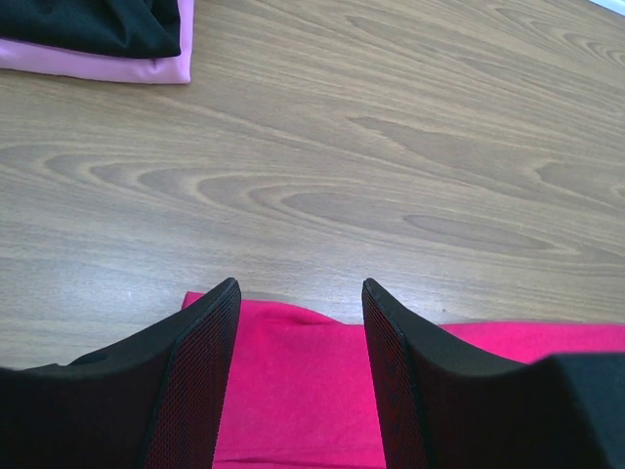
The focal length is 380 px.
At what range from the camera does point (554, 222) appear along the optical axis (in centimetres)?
34.5

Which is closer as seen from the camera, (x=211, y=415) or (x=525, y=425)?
(x=525, y=425)

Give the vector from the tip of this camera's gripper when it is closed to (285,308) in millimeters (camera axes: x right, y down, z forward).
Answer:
(-12, 25, 93)

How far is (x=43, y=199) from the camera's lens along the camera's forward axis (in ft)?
0.716

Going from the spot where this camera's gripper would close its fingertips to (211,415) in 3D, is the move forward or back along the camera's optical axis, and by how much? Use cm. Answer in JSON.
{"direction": "back", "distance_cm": 4.2}

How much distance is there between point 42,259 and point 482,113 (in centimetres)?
35.6

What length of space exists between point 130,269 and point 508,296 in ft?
0.926

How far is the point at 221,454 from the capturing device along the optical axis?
0.215 m

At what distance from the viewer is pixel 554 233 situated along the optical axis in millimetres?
342

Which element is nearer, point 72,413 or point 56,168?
point 72,413

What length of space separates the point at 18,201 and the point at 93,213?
0.127 feet

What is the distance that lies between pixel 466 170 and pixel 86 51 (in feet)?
0.929

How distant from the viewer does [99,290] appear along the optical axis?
21.8 centimetres

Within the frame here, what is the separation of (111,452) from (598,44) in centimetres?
56.7

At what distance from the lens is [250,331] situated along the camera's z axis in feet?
0.769

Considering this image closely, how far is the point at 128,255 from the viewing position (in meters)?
0.226

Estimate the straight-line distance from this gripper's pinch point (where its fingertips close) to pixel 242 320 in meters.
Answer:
0.098

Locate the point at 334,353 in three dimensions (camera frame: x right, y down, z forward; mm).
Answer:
(13, 74, 248)

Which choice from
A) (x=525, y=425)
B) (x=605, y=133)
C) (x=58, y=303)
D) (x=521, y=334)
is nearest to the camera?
(x=525, y=425)

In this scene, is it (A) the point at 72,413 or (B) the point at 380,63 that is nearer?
(A) the point at 72,413

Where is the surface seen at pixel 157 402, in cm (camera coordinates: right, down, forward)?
(-3.0, 3.1, 7.2)

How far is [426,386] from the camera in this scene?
0.061 metres

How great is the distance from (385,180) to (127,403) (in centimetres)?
25.9

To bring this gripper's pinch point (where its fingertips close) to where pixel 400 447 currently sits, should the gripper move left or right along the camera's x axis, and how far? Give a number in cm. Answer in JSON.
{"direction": "right", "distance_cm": 2.5}

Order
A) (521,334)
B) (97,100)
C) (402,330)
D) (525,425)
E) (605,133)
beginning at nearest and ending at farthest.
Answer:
(525,425), (402,330), (97,100), (521,334), (605,133)

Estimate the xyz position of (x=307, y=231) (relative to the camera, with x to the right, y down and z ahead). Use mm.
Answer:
(-6, -6, 266)

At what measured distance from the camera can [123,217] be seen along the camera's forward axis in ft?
0.755
